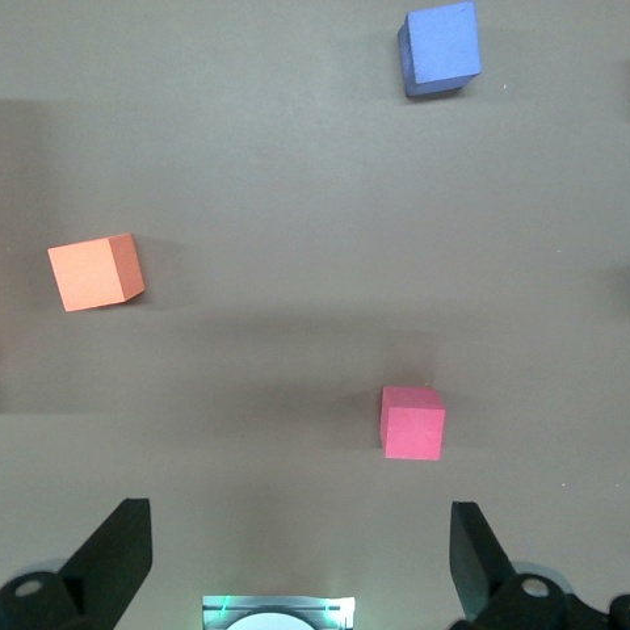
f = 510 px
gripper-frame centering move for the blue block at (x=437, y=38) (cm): right 9.9; up 28.3
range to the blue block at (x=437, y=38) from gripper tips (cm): 42.6
